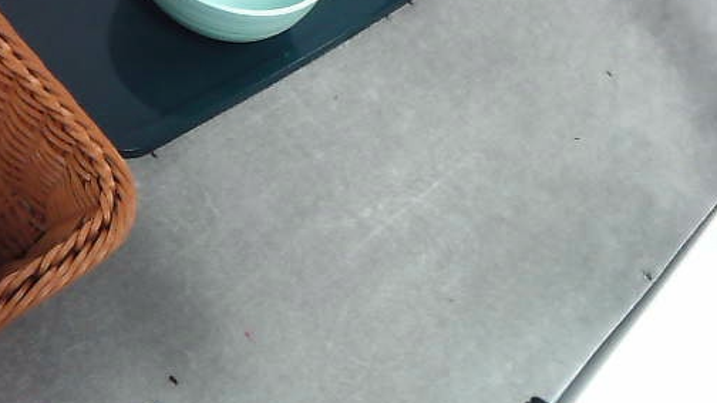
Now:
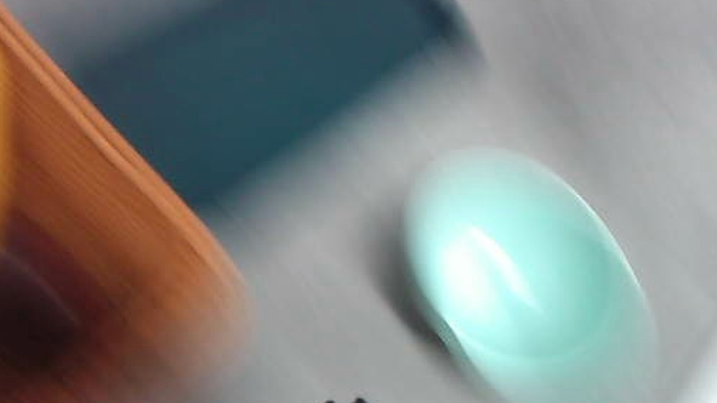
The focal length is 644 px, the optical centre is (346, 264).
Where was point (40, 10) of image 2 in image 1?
out of view
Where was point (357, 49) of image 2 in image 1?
out of view
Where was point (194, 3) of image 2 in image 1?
out of view
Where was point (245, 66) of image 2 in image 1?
out of view
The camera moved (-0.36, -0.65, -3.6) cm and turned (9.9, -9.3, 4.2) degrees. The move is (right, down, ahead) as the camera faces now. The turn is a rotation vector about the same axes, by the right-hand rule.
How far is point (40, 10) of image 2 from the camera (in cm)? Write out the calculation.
Same point in image 1: out of view, so can't triangulate
Depth by eye ≈ 46.0 cm
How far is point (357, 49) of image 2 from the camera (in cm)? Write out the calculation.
Same point in image 1: out of view, so can't triangulate
Depth by eye ≈ 50.5 cm
